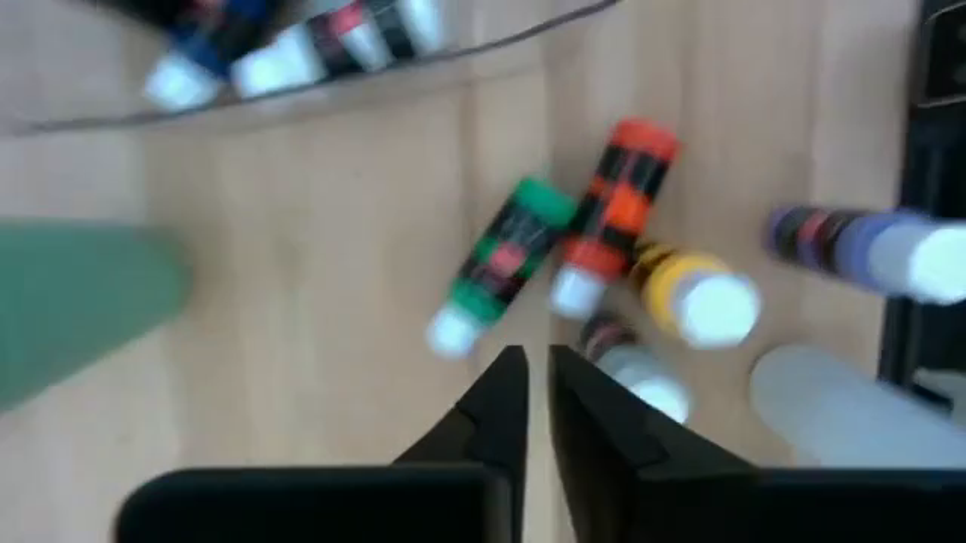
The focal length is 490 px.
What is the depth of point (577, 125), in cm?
25.5
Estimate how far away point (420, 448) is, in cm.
6.3
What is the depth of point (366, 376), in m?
0.291
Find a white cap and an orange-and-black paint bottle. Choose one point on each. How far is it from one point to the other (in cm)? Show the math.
White cap: pixel (578, 285), depth: about 24.2 cm
Orange-and-black paint bottle: pixel (609, 223), depth: about 23.4 cm
Gap in the image plane: about 3.2 cm
Depth gap = 24.2 - 23.4 = 0.8 cm
Total distance = sqrt(gap in the image plane^2 + depth gap^2) = sqrt(3.2^2 + 0.8^2) = 3.3 cm
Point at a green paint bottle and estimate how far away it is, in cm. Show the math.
Pixel: (521, 236)
Edge pixels: (473, 253), (522, 288)
Apparent size = sqrt((522 - 473)^2 + (288 - 253)^2) = 60 px
Physical size: about 3.0 cm
Depth = focal length * physical size / apparent size = 490 * 3.0 / 60 = 24.5 cm
